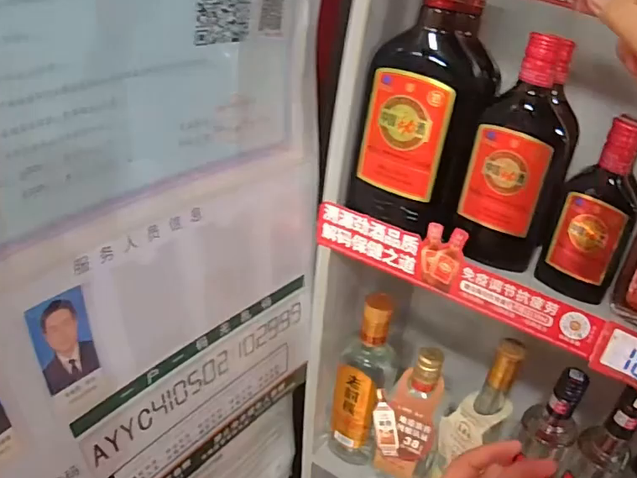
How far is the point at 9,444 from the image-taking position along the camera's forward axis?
286mm

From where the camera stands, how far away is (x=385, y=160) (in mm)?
439

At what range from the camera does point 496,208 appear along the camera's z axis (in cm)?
41.2

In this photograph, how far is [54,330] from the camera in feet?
1.01

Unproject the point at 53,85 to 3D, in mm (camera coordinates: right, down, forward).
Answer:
(-157, -89, 261)

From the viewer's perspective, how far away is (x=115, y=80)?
11.60 inches

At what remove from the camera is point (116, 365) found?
0.36 metres

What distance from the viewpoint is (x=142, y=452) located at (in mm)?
400

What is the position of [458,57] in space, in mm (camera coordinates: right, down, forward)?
(112, -156, 406)

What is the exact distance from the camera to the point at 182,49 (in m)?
0.33

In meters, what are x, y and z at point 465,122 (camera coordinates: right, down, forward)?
(0.118, -0.099, 0.409)

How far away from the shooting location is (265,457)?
0.68m
